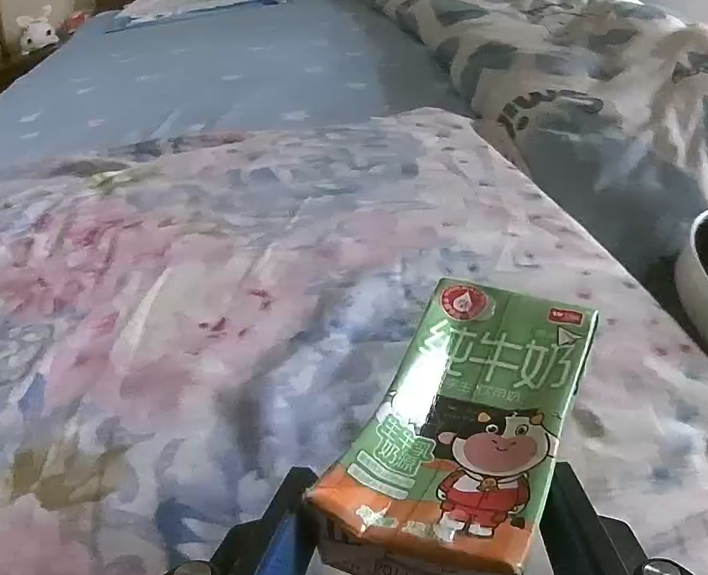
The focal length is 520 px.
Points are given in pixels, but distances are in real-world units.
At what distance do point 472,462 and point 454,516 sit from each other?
0.046 feet

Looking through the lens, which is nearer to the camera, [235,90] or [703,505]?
[703,505]

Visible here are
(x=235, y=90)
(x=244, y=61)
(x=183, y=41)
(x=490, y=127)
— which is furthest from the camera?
(x=183, y=41)

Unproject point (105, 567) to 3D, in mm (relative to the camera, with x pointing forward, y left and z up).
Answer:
(164, 102, -104)

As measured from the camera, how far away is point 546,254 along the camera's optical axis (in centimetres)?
29.8

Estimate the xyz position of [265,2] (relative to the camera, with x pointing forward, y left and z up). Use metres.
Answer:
(1.608, 0.338, 0.998)

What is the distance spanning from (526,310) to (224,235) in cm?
24.5

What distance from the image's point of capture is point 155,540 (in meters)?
0.174

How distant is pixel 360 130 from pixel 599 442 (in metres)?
0.343

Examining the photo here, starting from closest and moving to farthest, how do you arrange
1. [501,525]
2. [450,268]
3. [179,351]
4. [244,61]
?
1. [501,525]
2. [179,351]
3. [450,268]
4. [244,61]

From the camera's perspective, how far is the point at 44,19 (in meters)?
1.696

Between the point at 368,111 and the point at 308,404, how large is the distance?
1.927 feet

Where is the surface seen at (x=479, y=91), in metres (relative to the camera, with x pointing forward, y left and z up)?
(0.651, -0.161, 0.267)

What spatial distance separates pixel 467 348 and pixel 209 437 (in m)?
0.134

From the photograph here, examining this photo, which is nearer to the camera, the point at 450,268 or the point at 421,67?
the point at 450,268

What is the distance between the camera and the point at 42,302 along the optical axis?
11.72 inches

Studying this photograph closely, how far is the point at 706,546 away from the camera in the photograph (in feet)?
0.486

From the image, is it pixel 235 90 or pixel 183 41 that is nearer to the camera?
pixel 235 90

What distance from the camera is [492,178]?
0.374m

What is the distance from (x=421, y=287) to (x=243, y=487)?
143 millimetres

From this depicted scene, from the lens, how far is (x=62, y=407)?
22.9cm

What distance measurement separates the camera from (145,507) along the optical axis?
0.186m

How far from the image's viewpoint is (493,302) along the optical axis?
13.6cm
